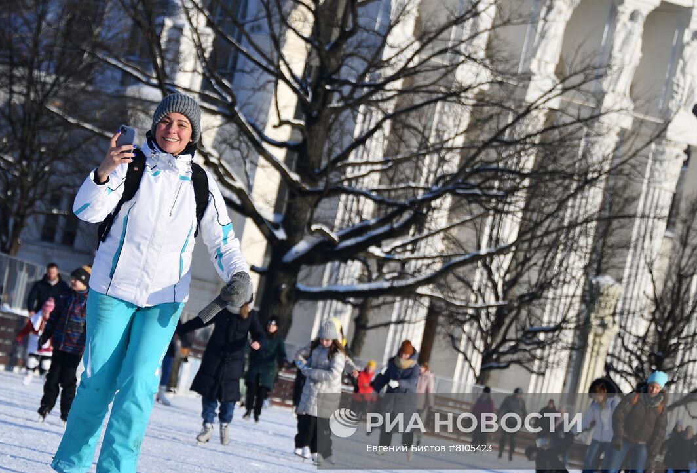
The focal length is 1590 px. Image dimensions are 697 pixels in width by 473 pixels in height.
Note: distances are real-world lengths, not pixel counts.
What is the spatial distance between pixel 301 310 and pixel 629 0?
16814 millimetres

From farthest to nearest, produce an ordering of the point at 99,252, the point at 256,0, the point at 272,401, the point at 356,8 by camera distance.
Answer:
the point at 256,0 → the point at 272,401 → the point at 356,8 → the point at 99,252

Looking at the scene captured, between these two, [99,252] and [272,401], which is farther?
[272,401]

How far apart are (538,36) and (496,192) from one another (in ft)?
88.9

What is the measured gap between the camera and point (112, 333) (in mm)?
8277

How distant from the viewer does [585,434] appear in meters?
25.5

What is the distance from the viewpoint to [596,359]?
43.7 meters

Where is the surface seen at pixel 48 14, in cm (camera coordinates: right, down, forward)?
(-919, -682, 4845)

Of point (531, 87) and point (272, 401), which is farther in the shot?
point (531, 87)

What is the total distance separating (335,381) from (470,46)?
16018 mm

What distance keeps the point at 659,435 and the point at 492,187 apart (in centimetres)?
1014

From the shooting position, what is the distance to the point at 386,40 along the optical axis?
3001 centimetres

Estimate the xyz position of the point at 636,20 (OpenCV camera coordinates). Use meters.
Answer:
(10.54, -7.90, 58.27)

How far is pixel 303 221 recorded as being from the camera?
31331 millimetres

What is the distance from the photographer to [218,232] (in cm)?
848

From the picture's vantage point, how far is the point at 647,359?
170 feet

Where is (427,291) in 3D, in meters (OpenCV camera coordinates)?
(1.64, 1.15, 32.95)

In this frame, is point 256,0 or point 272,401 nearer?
point 272,401

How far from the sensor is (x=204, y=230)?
851 centimetres

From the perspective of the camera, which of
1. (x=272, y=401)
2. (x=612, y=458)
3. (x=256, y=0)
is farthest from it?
(x=256, y=0)

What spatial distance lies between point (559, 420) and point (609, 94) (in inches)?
1202

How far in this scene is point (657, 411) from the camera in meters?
20.7

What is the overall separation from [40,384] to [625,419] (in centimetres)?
953
